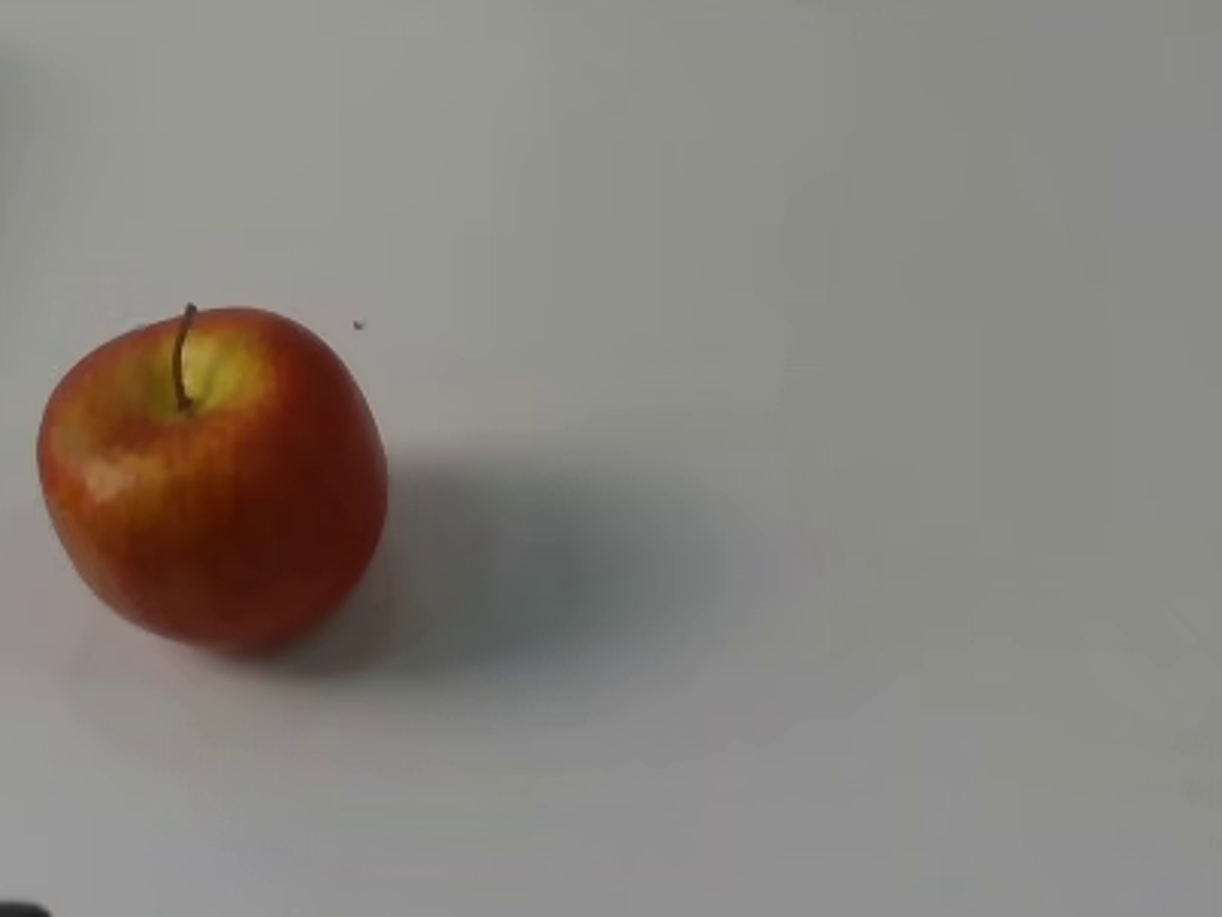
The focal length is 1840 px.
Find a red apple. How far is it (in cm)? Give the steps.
Pixel: (216, 482)
Endpoints: (142, 329), (298, 640)
Span in pixels = √((298 − 142)² + (640 − 329)²) = 348 px
Real span ≈ 8.4 cm
Distance from the camera = focal length × real span / span in pixels = 1840 × 8.4 / 348 = 44.4 cm
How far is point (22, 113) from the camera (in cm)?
61.6
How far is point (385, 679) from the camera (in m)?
0.463
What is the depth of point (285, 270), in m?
0.558
